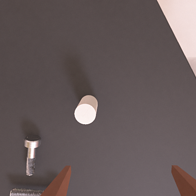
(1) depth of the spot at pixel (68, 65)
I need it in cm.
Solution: approx. 20.8 cm
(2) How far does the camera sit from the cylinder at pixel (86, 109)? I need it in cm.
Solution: approx. 17.7 cm
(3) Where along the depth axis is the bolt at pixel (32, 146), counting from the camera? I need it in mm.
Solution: approx. 212 mm
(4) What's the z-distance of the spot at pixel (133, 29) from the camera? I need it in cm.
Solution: approx. 19.7 cm
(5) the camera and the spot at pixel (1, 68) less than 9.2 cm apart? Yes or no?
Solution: no
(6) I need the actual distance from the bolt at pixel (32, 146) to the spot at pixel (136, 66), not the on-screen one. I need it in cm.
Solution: approx. 15.0 cm
